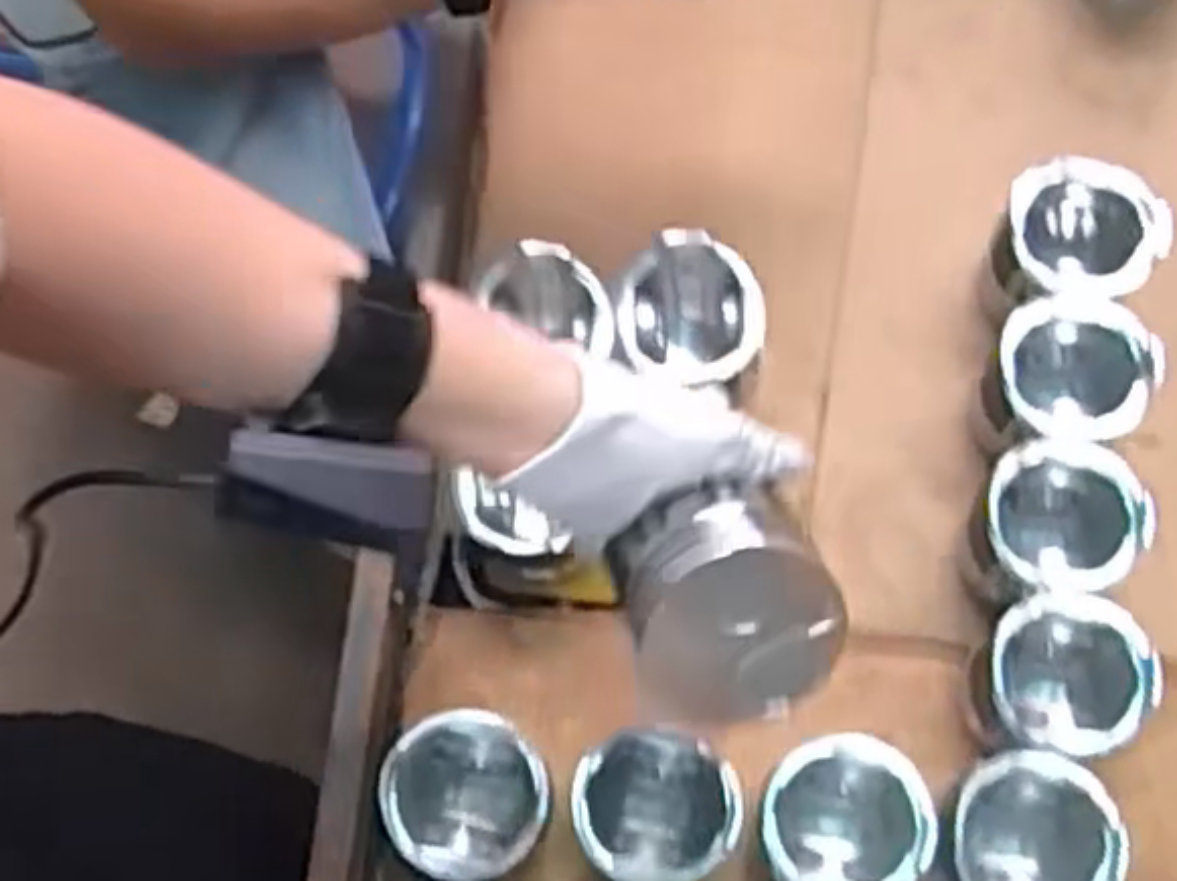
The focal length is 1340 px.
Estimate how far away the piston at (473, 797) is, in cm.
71.1
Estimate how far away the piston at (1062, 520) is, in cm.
73.6
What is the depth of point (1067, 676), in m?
0.685
